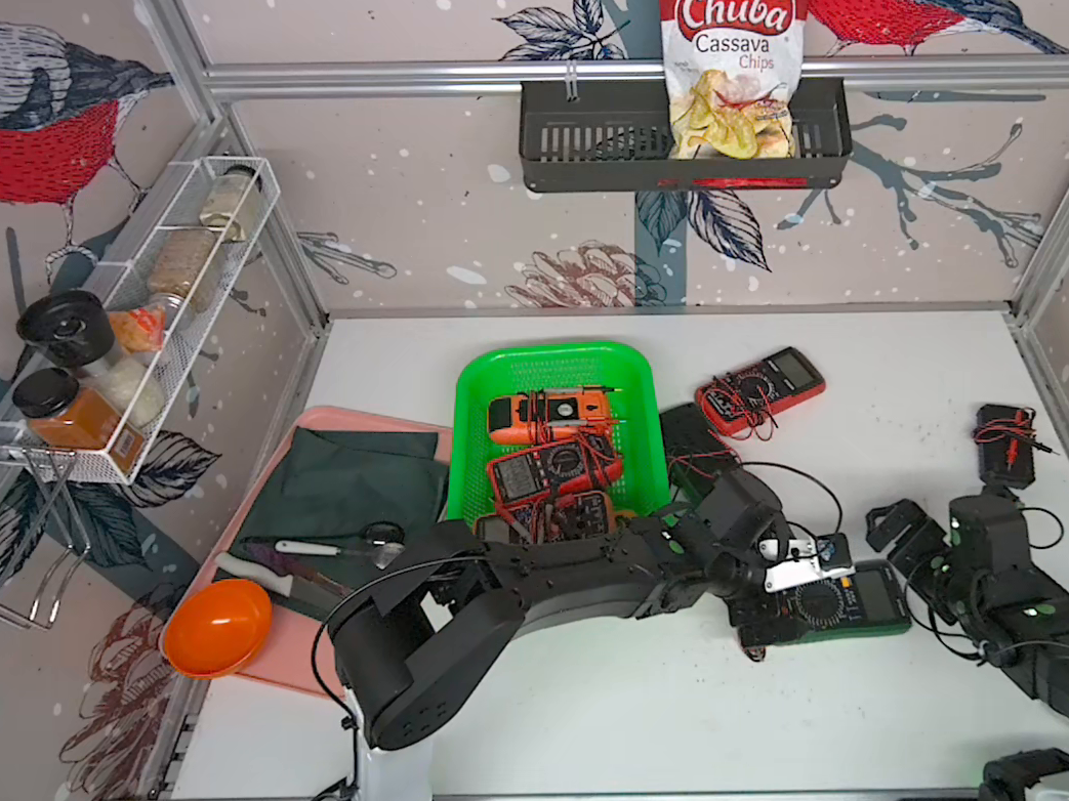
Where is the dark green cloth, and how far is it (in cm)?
(321, 478), 101.8 cm
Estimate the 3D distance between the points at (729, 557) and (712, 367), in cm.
45.1
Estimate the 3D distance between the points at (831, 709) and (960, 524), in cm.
29.2
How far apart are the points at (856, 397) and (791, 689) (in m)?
0.44
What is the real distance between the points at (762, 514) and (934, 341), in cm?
65.4
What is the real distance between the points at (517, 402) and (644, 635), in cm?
36.3
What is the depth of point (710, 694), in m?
0.85
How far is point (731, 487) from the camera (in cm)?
69.3
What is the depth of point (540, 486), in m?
0.96
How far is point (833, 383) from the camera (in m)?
1.13
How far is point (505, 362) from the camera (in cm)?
104.7
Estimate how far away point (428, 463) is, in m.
1.05
